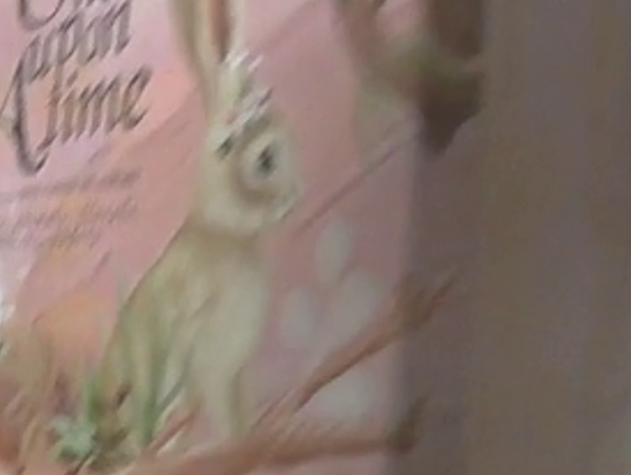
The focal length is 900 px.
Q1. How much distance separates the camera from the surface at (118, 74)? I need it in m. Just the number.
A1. 0.17

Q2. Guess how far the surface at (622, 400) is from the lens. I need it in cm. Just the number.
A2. 16

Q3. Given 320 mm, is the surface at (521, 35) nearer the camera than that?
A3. yes

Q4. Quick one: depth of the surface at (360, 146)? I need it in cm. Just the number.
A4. 12

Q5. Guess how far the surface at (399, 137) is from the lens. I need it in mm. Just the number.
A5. 119

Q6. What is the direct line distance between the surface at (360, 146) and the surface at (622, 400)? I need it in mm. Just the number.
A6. 74

